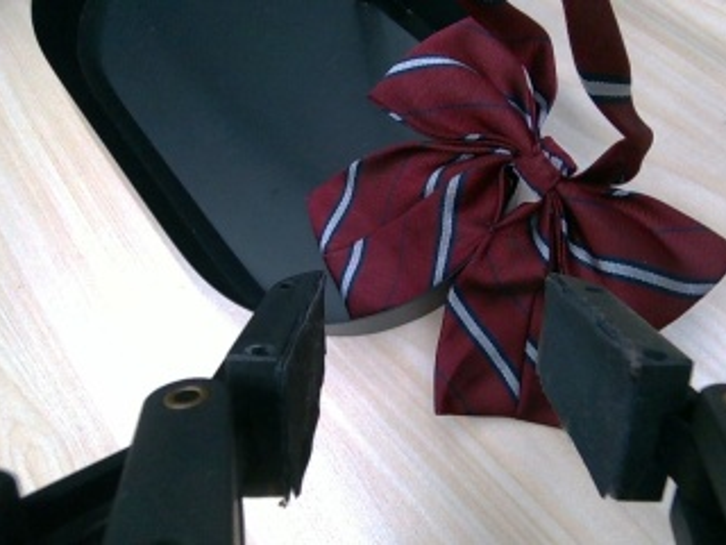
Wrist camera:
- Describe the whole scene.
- A dark red bow with silver and navy stripes lies partly over the edge of a black tray on a pale wood-grain surface. The two black jaws of a gripper reach in from the bottom of the view.
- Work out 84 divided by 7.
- 12
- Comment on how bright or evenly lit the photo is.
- The photo is brightly lit, with a washed-out glare on the surface at the left.
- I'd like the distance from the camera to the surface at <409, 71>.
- 176 millimetres
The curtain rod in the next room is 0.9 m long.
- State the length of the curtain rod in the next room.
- 0.9 m
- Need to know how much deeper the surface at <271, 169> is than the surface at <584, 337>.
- 156 millimetres
